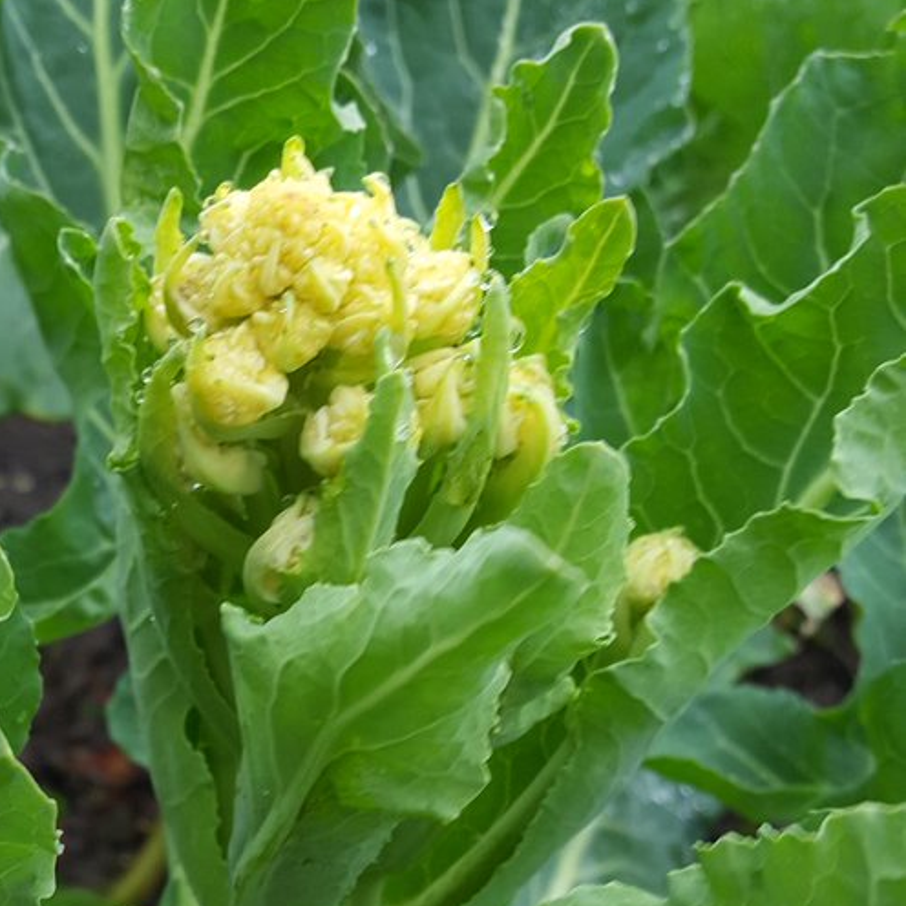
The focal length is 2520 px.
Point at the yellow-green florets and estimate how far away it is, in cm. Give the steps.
Location: (326, 360)
Endpoints: (145, 326), (554, 400)
Span in the image = √((554 − 145)² + (400 − 326)²) = 416 px
Actual span ≈ 6.7 cm
Distance from the camera = focal length × actual span ÷ span in the image = 2520 × 6.7 ÷ 416 = 40.6 cm
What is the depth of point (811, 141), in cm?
52.9
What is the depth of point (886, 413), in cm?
43.9
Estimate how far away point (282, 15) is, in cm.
49.5
